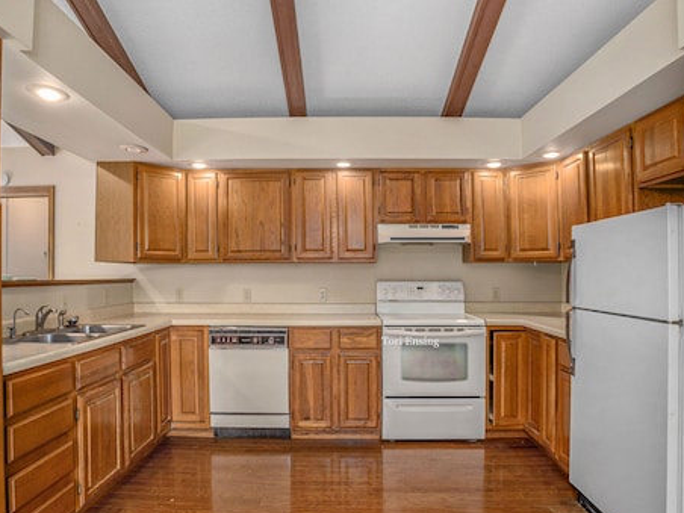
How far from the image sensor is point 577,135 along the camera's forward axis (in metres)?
2.84

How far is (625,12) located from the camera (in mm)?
2412

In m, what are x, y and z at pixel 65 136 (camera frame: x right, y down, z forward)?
(-1.88, -0.81, 2.69)

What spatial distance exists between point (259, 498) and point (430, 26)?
3114mm

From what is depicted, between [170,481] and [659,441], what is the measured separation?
2676 millimetres

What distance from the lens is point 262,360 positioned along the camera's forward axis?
317 cm

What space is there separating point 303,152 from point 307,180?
31 cm

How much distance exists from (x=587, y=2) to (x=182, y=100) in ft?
9.17

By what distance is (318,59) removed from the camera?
2.85 meters

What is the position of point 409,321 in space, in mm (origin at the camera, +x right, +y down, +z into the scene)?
(538, 532, 3214)

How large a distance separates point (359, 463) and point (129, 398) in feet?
5.35

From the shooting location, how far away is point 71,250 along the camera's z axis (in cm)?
387

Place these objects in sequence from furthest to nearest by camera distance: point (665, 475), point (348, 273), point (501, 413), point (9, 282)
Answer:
1. point (348, 273)
2. point (501, 413)
3. point (9, 282)
4. point (665, 475)

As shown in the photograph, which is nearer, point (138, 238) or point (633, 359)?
point (633, 359)

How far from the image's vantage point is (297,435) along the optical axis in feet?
10.2

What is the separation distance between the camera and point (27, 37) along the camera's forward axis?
5.41 ft

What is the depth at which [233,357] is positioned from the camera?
3.17m

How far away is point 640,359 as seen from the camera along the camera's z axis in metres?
1.82

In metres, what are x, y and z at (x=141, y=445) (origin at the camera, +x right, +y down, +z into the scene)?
(-1.38, 1.30, 2.63)

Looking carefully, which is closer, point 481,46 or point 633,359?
point 633,359

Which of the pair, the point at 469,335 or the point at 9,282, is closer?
the point at 9,282

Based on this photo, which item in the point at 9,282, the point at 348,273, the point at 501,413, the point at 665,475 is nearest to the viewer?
the point at 665,475

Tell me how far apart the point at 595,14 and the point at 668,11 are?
24.6 inches
